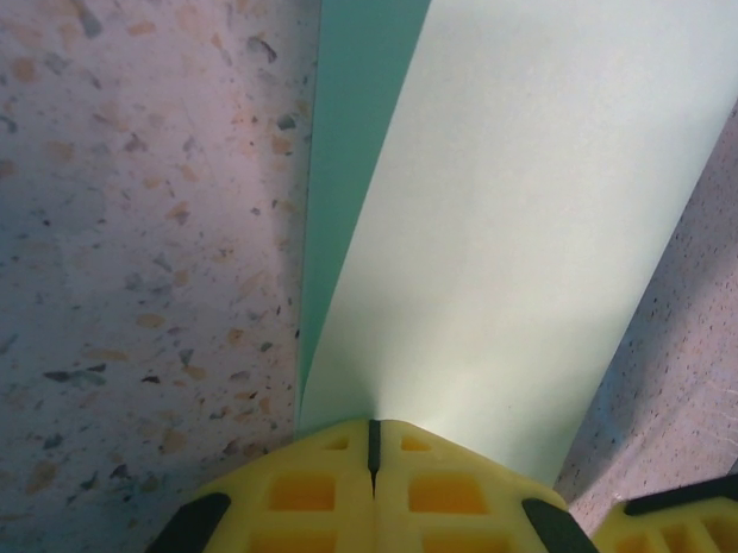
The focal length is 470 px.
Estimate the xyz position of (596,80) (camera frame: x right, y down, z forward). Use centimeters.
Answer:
(5.7, -4.9, 11.4)

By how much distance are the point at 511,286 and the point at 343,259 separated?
50mm

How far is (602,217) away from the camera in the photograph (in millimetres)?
134

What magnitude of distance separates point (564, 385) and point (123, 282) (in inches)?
5.07

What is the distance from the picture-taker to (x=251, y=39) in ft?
0.21

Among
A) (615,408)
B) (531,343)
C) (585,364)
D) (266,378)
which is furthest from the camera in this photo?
(615,408)

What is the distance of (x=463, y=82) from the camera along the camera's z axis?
0.09 metres

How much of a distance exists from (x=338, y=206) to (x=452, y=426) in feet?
0.21

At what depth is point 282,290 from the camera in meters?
0.08

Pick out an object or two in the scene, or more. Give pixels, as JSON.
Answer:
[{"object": "darker green band", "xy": [346, 168]}]

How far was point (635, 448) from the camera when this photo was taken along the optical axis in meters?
0.20

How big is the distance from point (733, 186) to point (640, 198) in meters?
0.10

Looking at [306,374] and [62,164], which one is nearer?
[62,164]

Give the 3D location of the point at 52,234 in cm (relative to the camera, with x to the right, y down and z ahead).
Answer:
(-3.8, -0.5, 5.5)

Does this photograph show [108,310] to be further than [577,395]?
No

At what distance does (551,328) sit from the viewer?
0.13m

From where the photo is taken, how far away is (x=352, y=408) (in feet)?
0.30

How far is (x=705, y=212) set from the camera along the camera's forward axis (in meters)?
0.19
